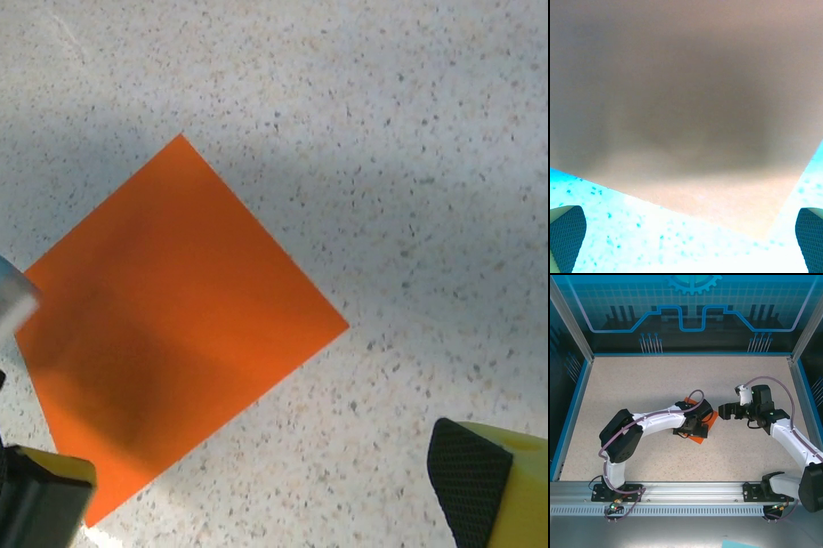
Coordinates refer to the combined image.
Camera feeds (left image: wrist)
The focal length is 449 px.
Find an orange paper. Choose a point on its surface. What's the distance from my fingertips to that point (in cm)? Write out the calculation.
Where the fingertips would meet: at (217, 444), depth ≈ 9.3 cm
Orange paper: at (176, 320), depth ≈ 28.0 cm
Ahead = object depth - fingertip depth = 28.0 - 9.3 = 18.7 cm
Right of the fingertips ≈ -2.3 cm
Down from the fingertips ≈ -0.9 cm
Distance = √(ahead² + right² + down²) = √(18.7² + (-2.3)² + (-0.9)²) = 18.9 cm
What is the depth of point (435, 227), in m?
0.235
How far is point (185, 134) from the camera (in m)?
0.329
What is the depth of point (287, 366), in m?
0.243
